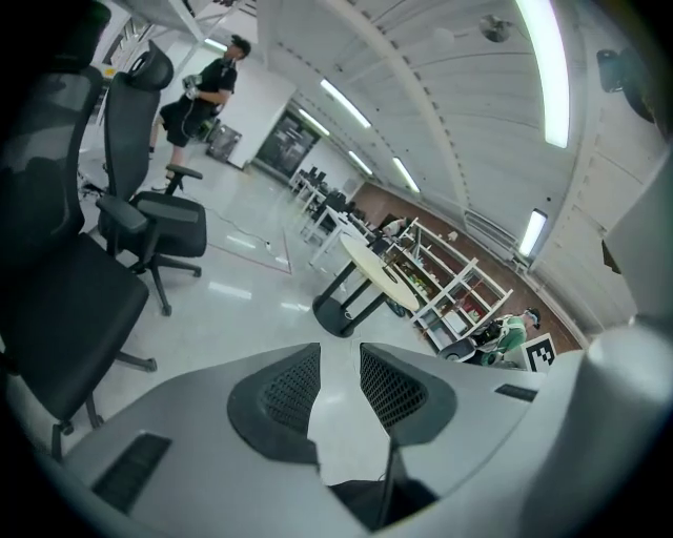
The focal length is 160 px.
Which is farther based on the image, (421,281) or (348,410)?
(421,281)

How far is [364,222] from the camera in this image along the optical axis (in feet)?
20.41

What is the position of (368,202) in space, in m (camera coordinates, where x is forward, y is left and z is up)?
(6.491, -1.339, 2.885)

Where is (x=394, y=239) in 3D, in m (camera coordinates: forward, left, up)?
(3.354, -1.266, 0.655)

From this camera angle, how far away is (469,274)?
3002 millimetres

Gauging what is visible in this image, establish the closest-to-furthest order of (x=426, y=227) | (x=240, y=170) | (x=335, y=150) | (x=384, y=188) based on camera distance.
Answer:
(x=240, y=170), (x=426, y=227), (x=335, y=150), (x=384, y=188)

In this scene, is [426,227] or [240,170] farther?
[426,227]

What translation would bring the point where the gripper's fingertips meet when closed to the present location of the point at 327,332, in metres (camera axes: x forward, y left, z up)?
(1.321, 0.104, -0.555)

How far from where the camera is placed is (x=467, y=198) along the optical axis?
2669 millimetres

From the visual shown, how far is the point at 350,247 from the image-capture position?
1.24 metres

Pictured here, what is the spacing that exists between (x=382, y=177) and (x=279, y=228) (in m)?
5.10

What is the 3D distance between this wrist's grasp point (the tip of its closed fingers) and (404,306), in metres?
1.06

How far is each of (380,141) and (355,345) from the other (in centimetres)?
450.5

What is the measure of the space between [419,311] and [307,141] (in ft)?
21.29

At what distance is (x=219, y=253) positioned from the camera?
122.1cm

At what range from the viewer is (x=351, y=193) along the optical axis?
20.192ft

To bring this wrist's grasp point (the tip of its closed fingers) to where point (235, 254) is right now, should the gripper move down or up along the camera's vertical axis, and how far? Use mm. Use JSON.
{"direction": "up", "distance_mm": 185}

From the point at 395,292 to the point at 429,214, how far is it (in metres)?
4.55

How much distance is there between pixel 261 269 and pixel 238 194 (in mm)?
1908

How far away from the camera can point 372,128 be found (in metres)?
2.98

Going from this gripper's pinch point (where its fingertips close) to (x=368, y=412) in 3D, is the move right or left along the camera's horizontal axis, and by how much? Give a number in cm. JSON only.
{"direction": "right", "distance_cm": 23.2}

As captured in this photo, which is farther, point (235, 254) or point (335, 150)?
point (335, 150)

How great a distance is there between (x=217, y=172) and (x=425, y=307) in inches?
207.42

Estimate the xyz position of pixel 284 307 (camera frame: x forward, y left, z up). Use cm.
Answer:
(132.4, 46.7, -34.2)

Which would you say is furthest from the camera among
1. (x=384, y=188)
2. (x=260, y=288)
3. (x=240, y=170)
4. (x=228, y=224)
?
(x=384, y=188)

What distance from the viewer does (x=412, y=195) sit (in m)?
5.08

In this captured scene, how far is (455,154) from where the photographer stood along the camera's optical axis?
1.91m
